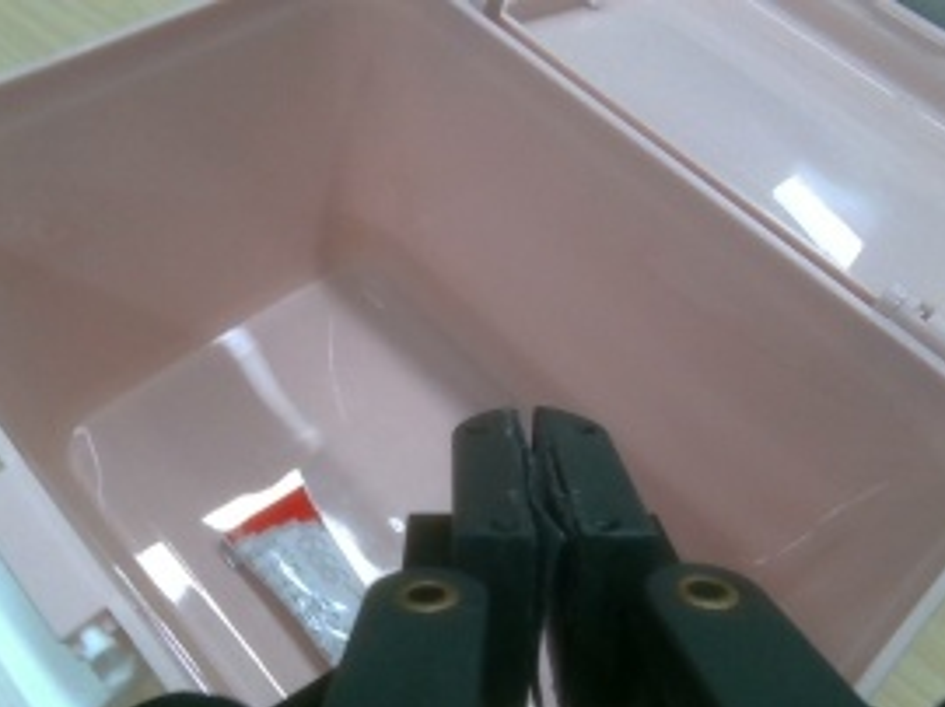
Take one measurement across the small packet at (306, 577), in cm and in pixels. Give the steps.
Physical span ≈ 2.6 cm
Edges: (277, 599), (342, 552)
Span in the image = √((342 - 277)² + (599 - 552)²) = 80 px
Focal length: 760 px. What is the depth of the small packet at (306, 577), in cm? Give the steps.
Distance from the camera = focal length · physical span / span in the image = 760 · 2.6 / 80 = 24.7 cm
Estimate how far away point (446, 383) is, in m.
0.294
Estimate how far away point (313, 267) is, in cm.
30.4
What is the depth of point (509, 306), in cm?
27.0
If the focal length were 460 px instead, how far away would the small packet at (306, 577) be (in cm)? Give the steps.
Distance from the camera = focal length · physical span / span in the image = 460 · 2.6 / 80 = 14.9 cm
